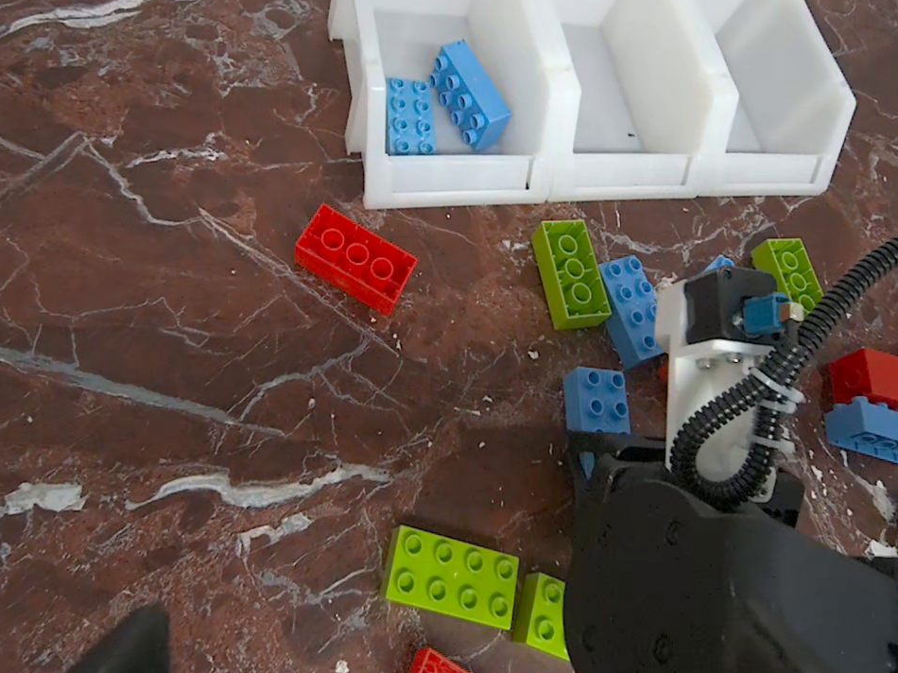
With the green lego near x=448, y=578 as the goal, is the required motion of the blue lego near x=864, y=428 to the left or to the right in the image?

Left.

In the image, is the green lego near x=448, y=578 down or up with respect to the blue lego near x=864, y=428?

Down.

